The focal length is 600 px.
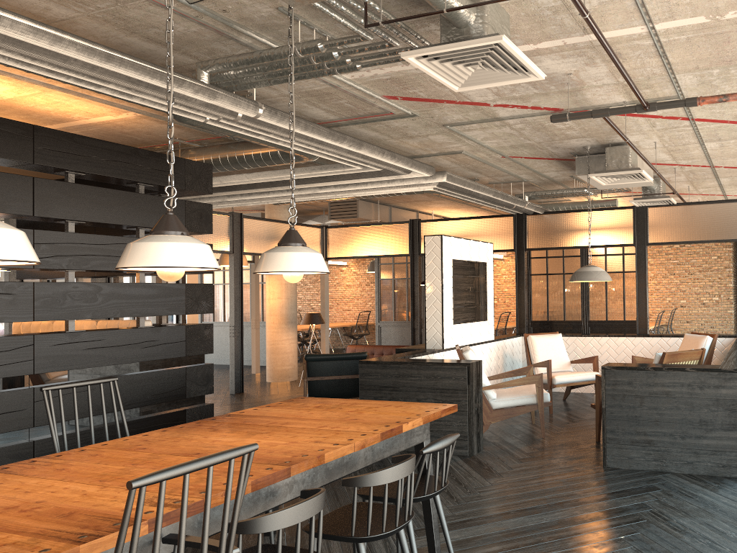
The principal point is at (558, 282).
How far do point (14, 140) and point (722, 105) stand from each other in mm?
5537

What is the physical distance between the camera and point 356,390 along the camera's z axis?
704 cm

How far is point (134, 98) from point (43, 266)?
1643 millimetres

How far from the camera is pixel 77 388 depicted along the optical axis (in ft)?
15.3

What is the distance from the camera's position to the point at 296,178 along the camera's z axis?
6451mm

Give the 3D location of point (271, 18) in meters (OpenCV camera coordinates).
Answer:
(-1.71, -1.57, 3.57)

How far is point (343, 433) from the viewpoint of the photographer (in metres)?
2.83

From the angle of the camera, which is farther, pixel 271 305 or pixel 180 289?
pixel 271 305

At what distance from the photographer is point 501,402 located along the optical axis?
5903 mm

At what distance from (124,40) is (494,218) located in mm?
6289

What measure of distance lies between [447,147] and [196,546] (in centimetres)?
550

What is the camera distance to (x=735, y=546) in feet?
11.0

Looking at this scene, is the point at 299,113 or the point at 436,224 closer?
the point at 299,113

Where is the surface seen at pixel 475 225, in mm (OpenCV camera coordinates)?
(-1386, -946, 9977)

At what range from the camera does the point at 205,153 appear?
20.0 ft

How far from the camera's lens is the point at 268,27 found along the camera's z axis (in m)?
3.68

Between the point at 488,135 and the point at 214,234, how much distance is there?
5.05 m

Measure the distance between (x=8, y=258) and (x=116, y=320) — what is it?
180 inches

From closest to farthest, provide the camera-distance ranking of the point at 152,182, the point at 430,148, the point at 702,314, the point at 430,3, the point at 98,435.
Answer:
1. the point at 430,3
2. the point at 98,435
3. the point at 152,182
4. the point at 430,148
5. the point at 702,314

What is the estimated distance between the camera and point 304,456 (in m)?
2.41

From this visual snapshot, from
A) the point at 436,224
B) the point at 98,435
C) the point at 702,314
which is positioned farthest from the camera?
the point at 702,314

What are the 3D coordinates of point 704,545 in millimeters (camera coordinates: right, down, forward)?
(823, 1474, 3358)

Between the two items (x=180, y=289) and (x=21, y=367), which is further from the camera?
(x=180, y=289)
